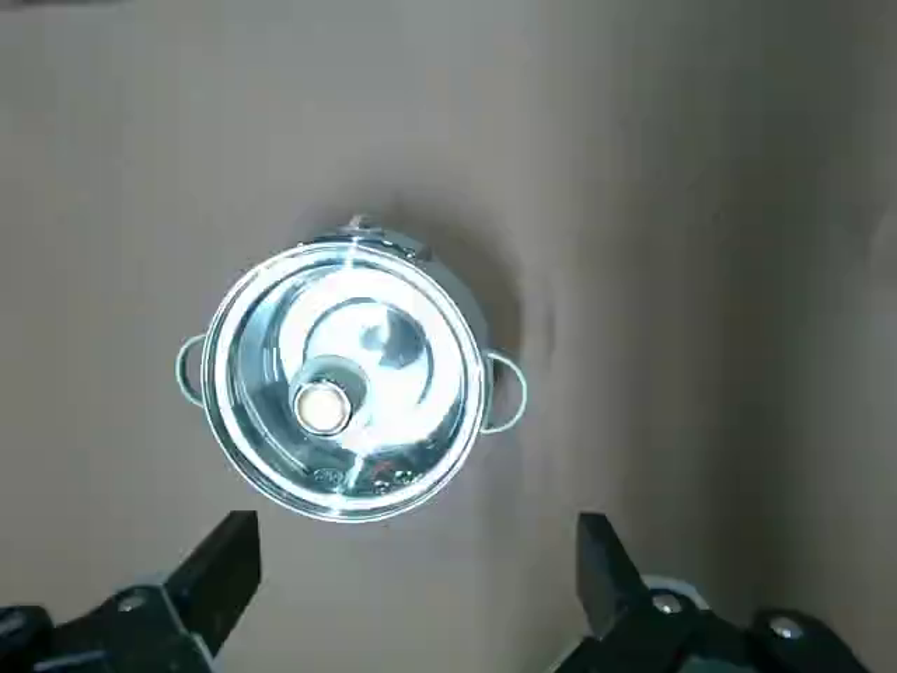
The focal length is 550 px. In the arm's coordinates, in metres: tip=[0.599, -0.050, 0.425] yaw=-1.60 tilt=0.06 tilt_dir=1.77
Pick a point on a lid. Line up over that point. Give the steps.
Lid: pixel (344, 384)
Going straight down, the gripper lands at: (470, 354)
Error right in the image ≈ -0.094 m
Error up in the image ≈ -0.017 m
Image right, in the arm's axes = (cos(yaw), sin(yaw)) = (cos(-1.60), sin(-1.60)) = (-0.029, -1.000)
Image up, in the arm's axes = (-sin(yaw), cos(yaw)) = (1.000, -0.029)
Move = error right × image right + error up × image up = -0.094 × (-0.029, -1.000) + (-0.017) × (1.000, -0.029) = (-0.014, 0.094) m
Target = tip + move = (0.599, -0.050) + (-0.014, 0.094) = (0.585, 0.044) m
Length of the move = √((-0.014)² + 0.094²) = 0.095 m
Lined up already (within 0.02 m)? 0.095 ≥ 0.02, so no
